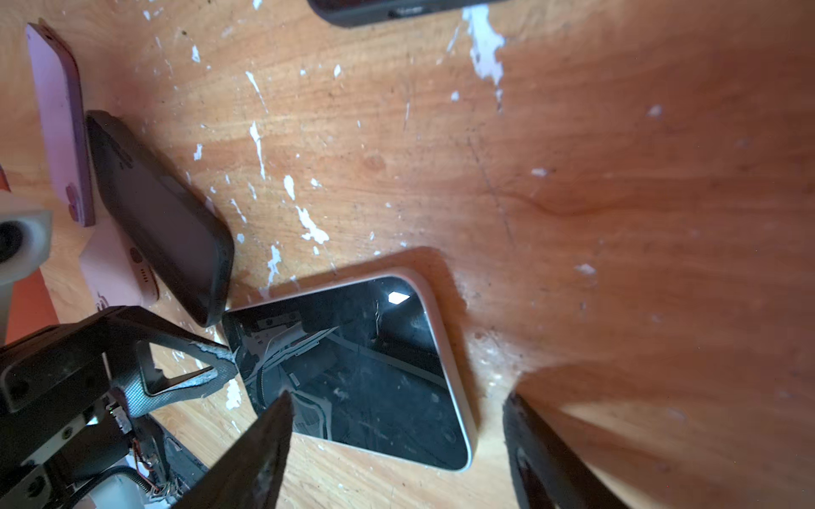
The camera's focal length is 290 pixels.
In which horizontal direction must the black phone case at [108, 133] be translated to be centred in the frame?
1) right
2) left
1)
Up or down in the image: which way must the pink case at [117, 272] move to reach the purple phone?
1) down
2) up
2)
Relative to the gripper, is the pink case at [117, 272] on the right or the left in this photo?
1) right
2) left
2)
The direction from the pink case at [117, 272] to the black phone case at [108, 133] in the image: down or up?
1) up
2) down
1)
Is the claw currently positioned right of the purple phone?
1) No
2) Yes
2)
